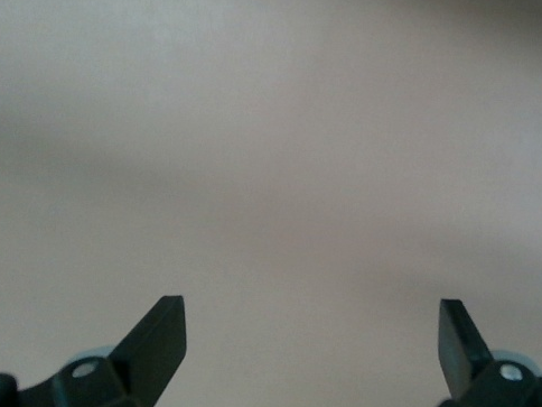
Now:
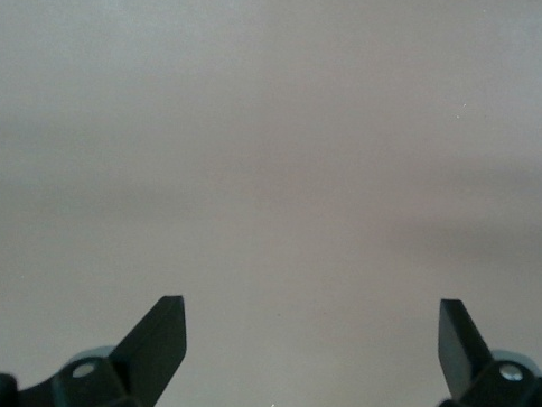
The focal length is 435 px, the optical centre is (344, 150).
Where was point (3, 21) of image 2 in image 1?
[58, 47]
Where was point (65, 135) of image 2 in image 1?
[85, 160]
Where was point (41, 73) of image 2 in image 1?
[79, 100]
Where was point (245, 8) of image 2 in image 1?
[281, 82]
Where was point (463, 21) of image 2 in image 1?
[474, 134]
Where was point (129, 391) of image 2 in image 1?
on the gripper
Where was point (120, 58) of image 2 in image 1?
[155, 102]
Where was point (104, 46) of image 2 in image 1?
[143, 88]
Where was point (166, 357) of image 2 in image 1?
on the gripper
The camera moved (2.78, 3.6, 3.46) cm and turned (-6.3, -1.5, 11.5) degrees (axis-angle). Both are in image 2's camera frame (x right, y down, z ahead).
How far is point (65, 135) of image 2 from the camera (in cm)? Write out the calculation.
Same point in image 1: (85, 160)
Lens distortion: small
Corrected for the turn = (85, 160) rotated by (6.3, 1.5, -11.5) degrees = (103, 162)
Parallax in x = 103 − 65 = 38 px
Pixels from centre = 103 − 344 = -241 px
Depth = (focal length × move right − pixels from centre × move ahead) ÷ parallax = (435 × 2.78 − (-241) × 3.46) ÷ 38 = (1209.3 − (-833.86)) ÷ 38 = 2043.16 ÷ 38 = 53.8 cm
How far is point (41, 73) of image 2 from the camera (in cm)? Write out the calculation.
Same point in image 1: (79, 100)
Lens distortion: small
Corrected for the turn = (79, 100) rotated by (6.3, 1.5, -11.5) degrees = (82, 105)
Parallax in x = 82 − 41 = 41 px
Pixels from centre = 82 − 344 = -262 px
Depth = (focal length × move right − pixels from centre × move ahead) ÷ parallax = (435 × 2.78 − (-262) × 3.46) ÷ 41 = (1209.3 − (-906.52)) ÷ 41 = 2115.82 ÷ 41 = 51.6 cm
